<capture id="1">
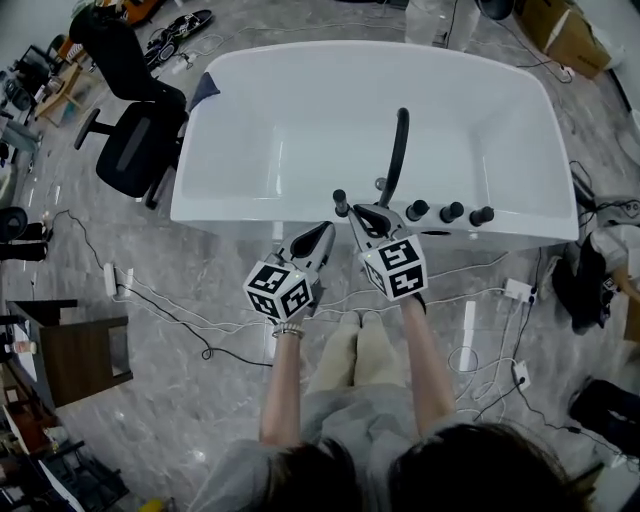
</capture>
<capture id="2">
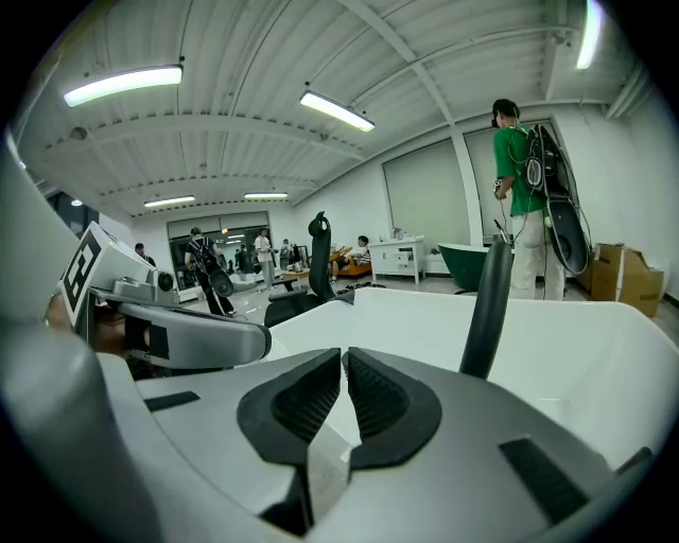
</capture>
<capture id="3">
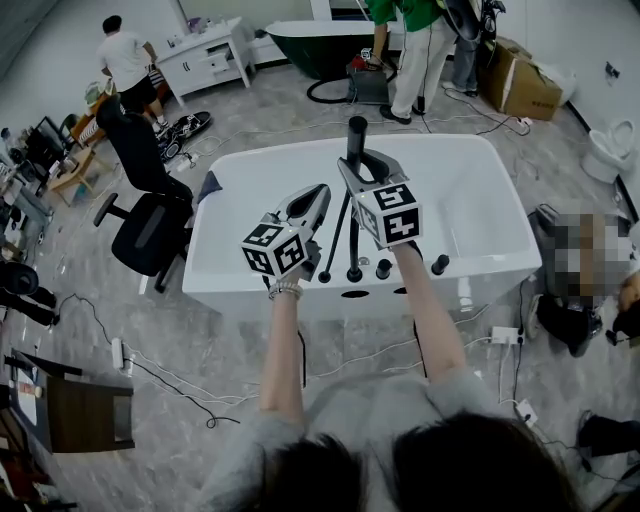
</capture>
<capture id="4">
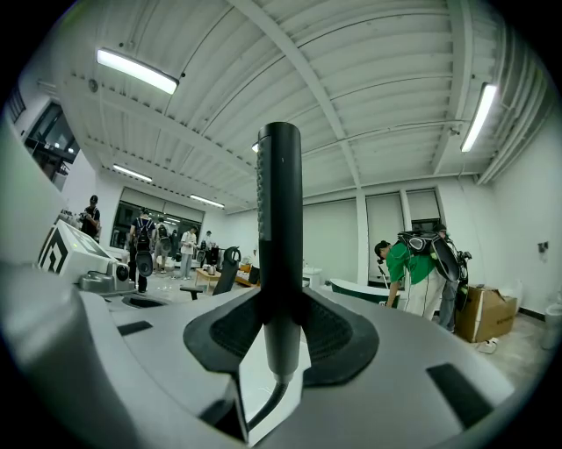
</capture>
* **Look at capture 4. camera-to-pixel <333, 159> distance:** 2.33 m.
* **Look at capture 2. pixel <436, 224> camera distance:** 2.79 m.
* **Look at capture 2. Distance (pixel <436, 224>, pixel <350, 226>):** 2.16 m.
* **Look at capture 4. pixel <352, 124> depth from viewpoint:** 1.53 m.
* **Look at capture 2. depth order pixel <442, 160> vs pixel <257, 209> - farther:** Pixel <257, 209>.
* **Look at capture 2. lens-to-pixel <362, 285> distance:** 2.64 m.
